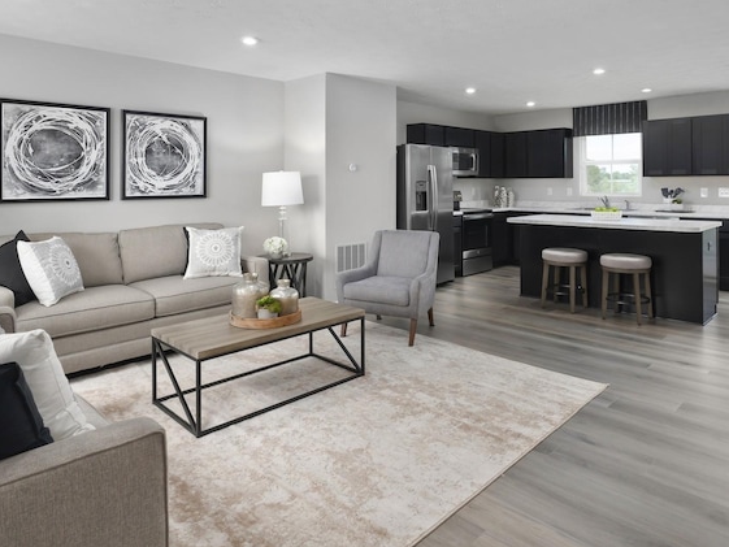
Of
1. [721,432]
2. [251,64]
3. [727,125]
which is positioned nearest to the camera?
[721,432]

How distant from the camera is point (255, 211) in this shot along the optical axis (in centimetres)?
577

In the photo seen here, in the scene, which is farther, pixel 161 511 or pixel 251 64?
pixel 251 64

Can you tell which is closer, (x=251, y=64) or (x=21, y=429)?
(x=21, y=429)

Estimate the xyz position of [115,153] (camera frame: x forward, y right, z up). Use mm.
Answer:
(4670, -2192, 1050)

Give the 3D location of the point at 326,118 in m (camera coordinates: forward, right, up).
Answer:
(5.55, -0.39, 1.59)

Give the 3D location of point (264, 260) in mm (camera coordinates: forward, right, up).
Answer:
(4788, -894, 116)

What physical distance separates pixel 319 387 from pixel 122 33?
3.02 m

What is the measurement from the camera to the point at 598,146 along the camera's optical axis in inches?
327

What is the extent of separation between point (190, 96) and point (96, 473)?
454cm

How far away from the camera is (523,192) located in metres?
9.17

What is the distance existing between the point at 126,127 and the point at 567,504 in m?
4.42

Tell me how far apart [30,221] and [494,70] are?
14.9 feet

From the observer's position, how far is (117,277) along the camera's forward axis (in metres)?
4.38

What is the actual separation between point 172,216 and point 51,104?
53.6 inches

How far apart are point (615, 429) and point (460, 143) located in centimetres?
586

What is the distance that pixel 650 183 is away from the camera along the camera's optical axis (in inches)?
302

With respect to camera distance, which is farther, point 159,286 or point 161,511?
point 159,286

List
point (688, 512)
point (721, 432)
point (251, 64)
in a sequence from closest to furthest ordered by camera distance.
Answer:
point (688, 512) < point (721, 432) < point (251, 64)

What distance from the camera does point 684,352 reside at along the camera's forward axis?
425cm

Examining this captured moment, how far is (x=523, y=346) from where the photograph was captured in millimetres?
4434

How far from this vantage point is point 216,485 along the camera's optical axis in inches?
92.2

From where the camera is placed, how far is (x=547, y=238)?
6021 millimetres
